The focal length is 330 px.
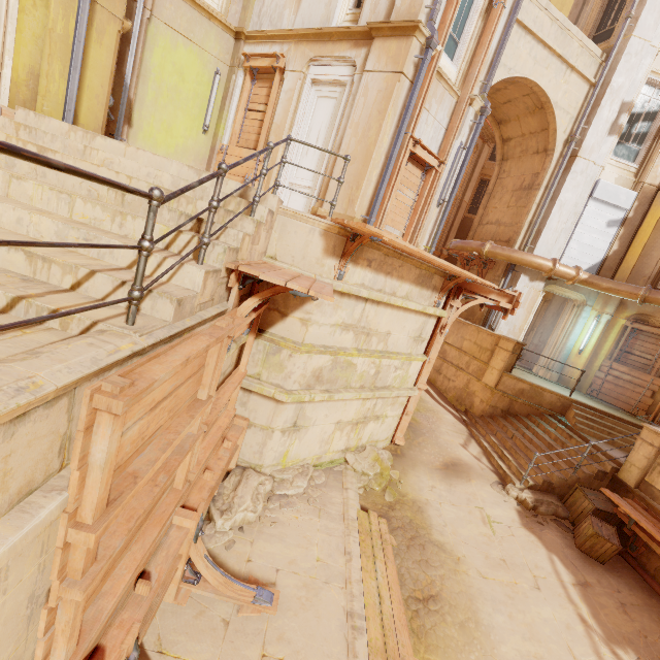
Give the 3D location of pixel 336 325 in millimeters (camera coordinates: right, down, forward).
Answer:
(129, -89, 6336)

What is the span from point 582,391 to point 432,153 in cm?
1108

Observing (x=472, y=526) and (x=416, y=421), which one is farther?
(x=416, y=421)

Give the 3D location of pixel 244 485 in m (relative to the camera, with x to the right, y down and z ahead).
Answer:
(-1.50, 2.74, 5.82)

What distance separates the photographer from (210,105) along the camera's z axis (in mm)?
9773

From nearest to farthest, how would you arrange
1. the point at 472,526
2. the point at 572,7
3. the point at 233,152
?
the point at 472,526
the point at 233,152
the point at 572,7

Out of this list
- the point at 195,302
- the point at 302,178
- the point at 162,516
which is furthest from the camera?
the point at 302,178

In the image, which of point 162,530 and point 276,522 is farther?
point 276,522

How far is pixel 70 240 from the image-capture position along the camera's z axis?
10.3ft

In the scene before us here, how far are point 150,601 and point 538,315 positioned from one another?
17.2m

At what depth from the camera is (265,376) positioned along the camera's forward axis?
6.07 m

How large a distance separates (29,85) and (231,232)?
489cm

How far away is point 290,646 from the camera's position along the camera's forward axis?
401 centimetres

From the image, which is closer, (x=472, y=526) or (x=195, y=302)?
(x=195, y=302)

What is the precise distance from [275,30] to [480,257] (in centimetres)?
1017

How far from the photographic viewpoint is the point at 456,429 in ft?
36.6

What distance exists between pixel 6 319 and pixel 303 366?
4.30 metres

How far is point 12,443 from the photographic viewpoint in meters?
1.49

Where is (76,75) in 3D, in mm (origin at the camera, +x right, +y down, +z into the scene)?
(-4220, -4237, 5500)

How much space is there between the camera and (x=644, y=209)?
12.2 m

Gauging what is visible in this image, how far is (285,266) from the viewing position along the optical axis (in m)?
5.55

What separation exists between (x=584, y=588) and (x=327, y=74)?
12.9 meters

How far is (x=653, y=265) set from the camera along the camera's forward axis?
472 inches
